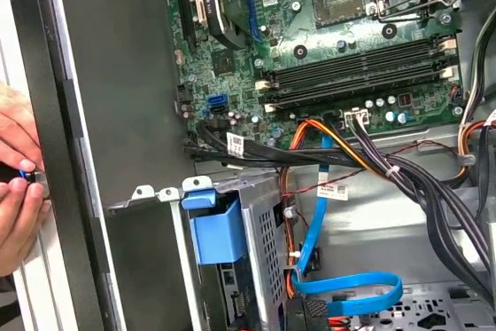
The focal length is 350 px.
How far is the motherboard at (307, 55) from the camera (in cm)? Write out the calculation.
Actual size ≈ 24.4 cm
Endpoints: (174, 55), (457, 55)
Size in pixels = 457 − 174 = 283 px
Distance = focal length × actual size / size in pixels = 350 × 24.4 / 283 = 30.2 cm
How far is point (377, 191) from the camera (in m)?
0.319
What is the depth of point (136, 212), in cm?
24.9
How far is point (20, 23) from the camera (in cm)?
18.5
